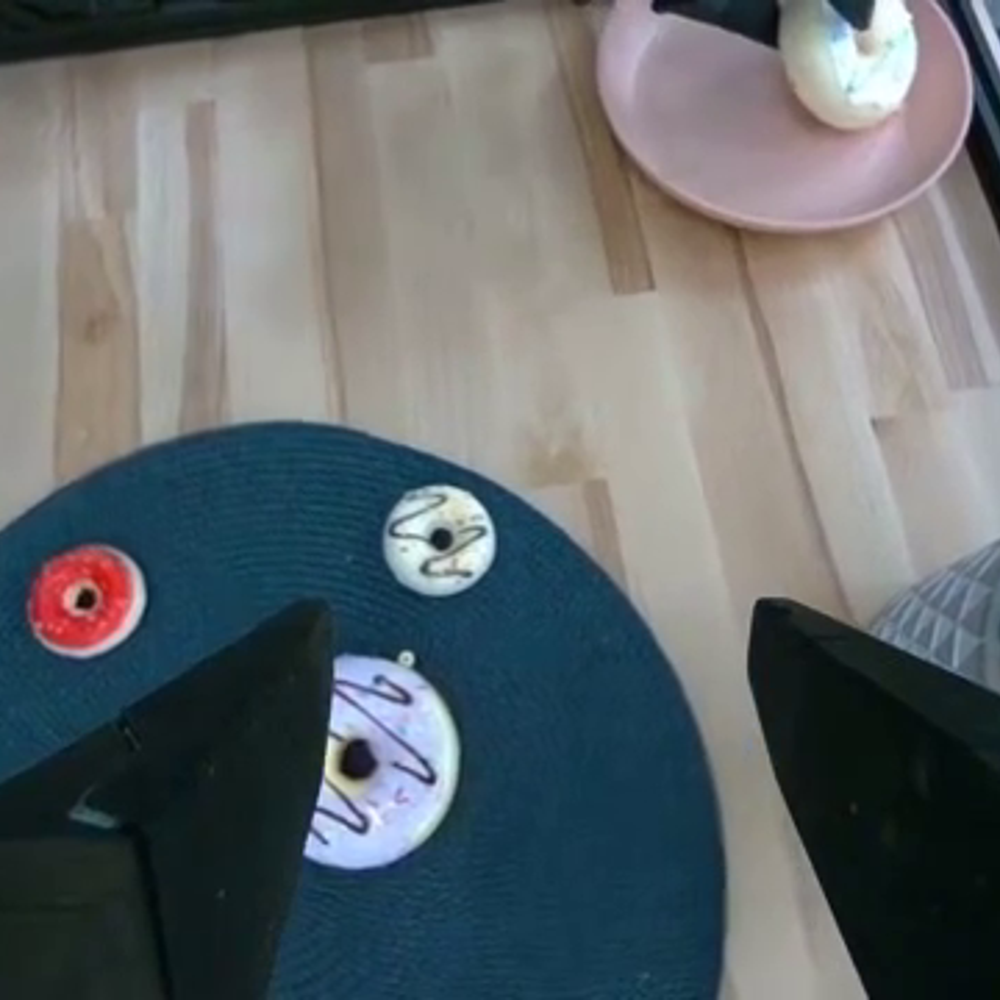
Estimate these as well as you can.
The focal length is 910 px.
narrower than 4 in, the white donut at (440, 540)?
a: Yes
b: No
a
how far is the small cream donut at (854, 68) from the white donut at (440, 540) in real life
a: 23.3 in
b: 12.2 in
b
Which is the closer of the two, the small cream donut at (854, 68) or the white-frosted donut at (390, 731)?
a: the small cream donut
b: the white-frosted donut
b
